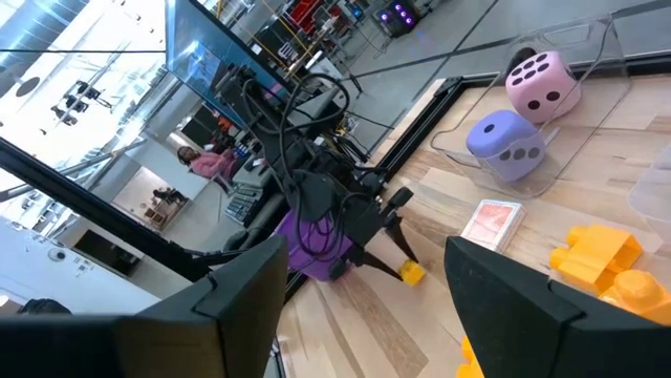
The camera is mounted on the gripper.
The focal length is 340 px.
What's the remaining forward stroke to the purple dotted die near (504, 141)? Give it in cm. 37.7
Relative to where the hand is now, is the purple dotted die near (504, 141) left or right? right
